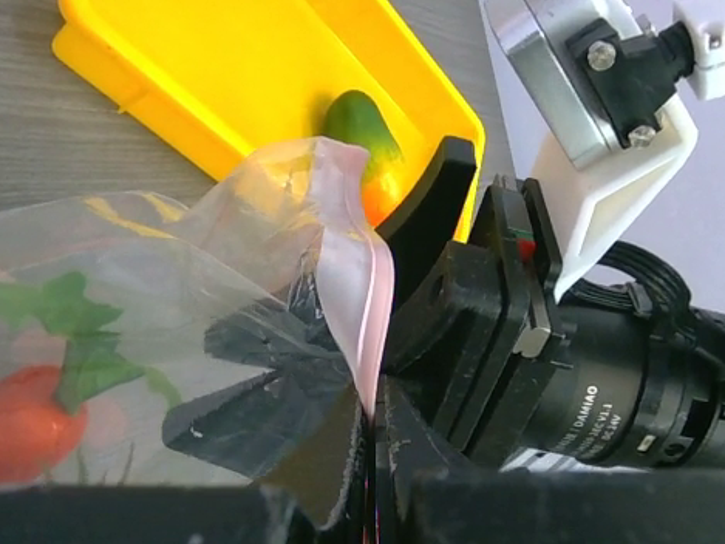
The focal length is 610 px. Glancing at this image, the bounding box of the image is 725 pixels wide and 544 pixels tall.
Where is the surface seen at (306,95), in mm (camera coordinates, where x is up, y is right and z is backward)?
(154, -48, -541)

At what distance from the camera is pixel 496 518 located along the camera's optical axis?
3.2 centimetres

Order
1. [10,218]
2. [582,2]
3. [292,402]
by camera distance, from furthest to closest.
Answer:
[10,218] → [292,402] → [582,2]

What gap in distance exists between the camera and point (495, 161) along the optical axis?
2.632 feet

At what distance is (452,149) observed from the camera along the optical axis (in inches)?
7.61

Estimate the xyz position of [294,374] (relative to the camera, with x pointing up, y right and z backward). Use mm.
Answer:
(-29, -19, -171)

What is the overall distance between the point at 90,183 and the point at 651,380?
0.338m

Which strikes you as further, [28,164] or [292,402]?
[28,164]

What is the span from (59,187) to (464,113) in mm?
406

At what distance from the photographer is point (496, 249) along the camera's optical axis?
0.503 ft

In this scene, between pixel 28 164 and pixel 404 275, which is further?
pixel 28 164

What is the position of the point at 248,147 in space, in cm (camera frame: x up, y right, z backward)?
(8.0, -7.3, -40.0)

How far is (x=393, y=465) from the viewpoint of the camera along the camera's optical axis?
0.279ft

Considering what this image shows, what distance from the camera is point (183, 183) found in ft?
1.414

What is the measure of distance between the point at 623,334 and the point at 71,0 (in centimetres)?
32.0

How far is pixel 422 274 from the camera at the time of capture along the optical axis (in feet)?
0.700

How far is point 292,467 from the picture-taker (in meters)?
0.086

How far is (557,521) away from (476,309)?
0.106 metres

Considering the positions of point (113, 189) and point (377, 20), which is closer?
point (113, 189)

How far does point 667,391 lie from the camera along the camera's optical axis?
0.170m

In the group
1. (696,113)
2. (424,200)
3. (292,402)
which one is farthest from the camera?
(696,113)

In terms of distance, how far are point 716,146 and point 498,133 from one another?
26.8 centimetres

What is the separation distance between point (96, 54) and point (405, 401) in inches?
12.90
